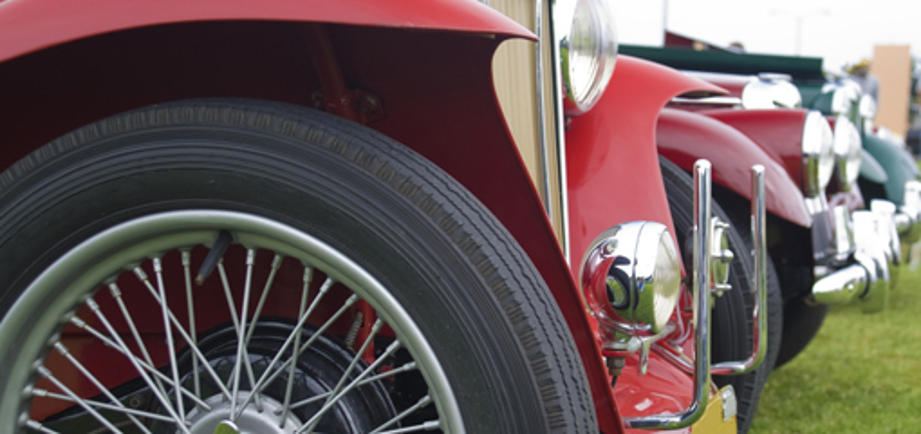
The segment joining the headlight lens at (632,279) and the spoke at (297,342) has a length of 0.46 meters.
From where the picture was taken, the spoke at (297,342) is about 1.53 meters away.
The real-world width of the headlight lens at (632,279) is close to 0.14 meters.
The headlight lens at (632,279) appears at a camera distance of 1.74 meters.
